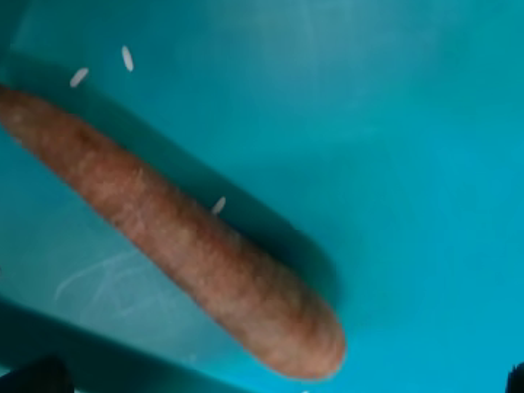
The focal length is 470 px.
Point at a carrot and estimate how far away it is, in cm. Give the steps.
Position in the image: (242, 286)
Edges: (21, 91), (337, 370)
Apparent size = sqrt((337 - 21)^2 + (370 - 91)^2) = 422 px
Actual size: about 12.0 cm
Depth = focal length * actual size / apparent size = 470 * 12.0 / 422 = 13.4 cm
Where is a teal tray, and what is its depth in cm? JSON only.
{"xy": [459, 117], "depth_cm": 15.3}
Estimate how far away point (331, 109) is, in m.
0.142
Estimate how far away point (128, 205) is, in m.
0.122
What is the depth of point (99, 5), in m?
0.119
